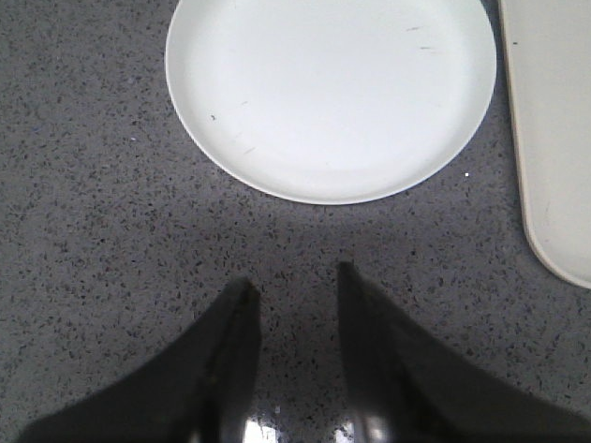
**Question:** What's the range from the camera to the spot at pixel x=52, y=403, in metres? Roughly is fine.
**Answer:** About 0.23 metres.

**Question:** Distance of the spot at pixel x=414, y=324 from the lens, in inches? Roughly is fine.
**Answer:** About 4 inches.

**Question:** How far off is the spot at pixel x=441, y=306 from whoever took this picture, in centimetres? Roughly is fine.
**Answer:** About 23 centimetres.

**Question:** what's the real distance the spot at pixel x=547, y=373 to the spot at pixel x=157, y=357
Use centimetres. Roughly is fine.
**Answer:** About 21 centimetres.

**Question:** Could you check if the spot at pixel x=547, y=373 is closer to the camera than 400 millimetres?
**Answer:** Yes.

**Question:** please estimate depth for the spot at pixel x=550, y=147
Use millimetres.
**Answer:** About 254 millimetres.

